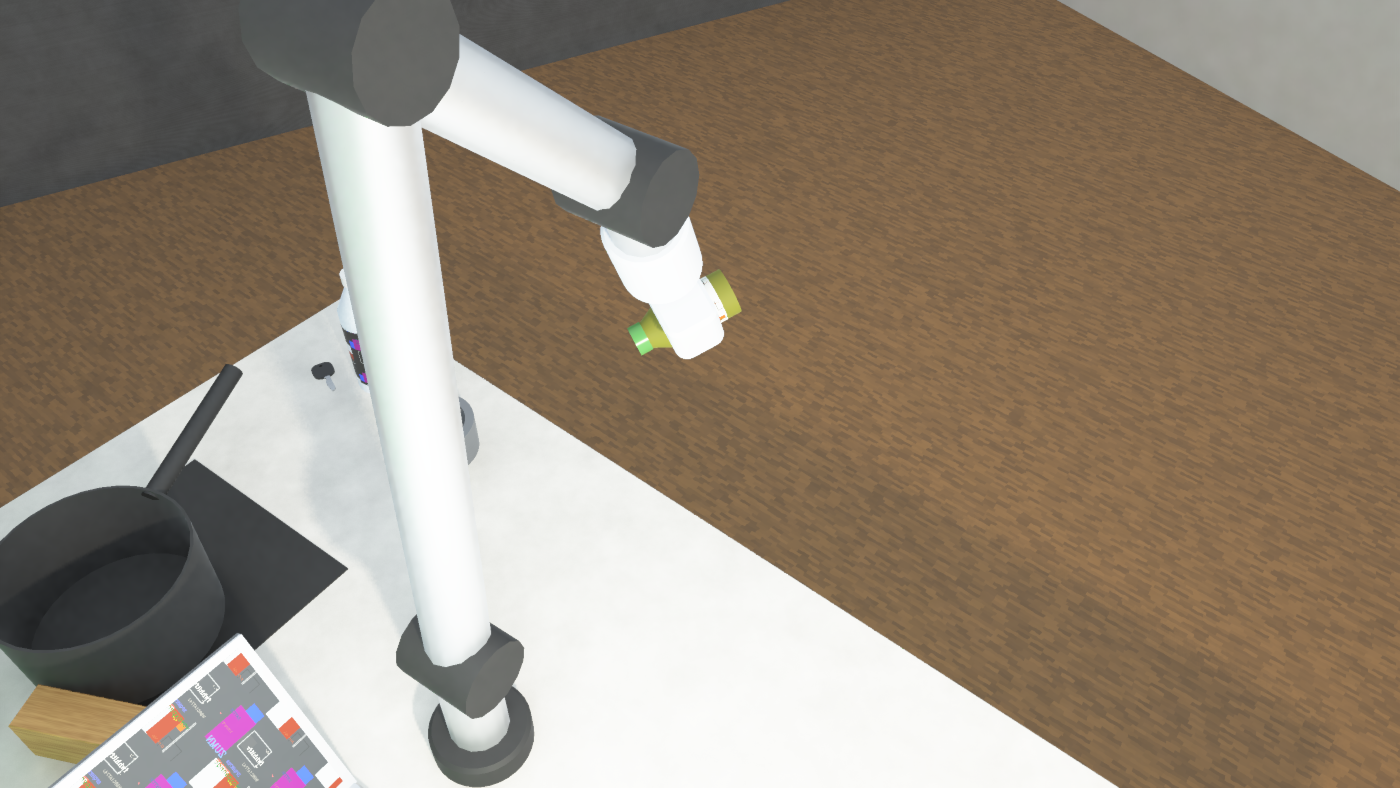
Q: Which is further off, the key at (324, 373) or the pot at (114, 580)?
A: the key
Q: Camera-to-spot at (277, 734) range? A rough figure will do.
A: roughly 96 cm
Q: At what distance from the camera does the spot at (134, 591) appear? A rough figure will do.
A: roughly 116 cm
Q: Camera-to-spot at (70, 668) range? A rough figure will do.
A: roughly 100 cm
Q: What distance is the spot at (126, 588) from the camera at? A rough figure will do.
A: roughly 116 cm
Q: From the camera, how far is the spot at (90, 590)? A rough figure will do.
A: roughly 116 cm
Q: What's the camera's distance to the spot at (4, 490)? A rough figure will do.
A: roughly 235 cm
Q: I'd like the distance from the camera to the spot at (264, 162). A rough figure will do.
A: roughly 327 cm
